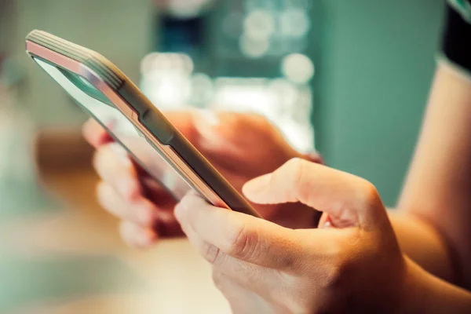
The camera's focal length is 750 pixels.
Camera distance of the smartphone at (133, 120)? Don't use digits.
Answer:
two hundred ninety-six millimetres
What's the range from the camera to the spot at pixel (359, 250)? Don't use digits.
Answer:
three hundred forty-three millimetres
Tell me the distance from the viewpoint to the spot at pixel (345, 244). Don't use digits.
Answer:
three hundred thirty-nine millimetres
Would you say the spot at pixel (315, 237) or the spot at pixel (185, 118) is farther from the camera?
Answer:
the spot at pixel (185, 118)
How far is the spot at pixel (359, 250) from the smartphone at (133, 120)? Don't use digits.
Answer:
one hundred twenty-two millimetres
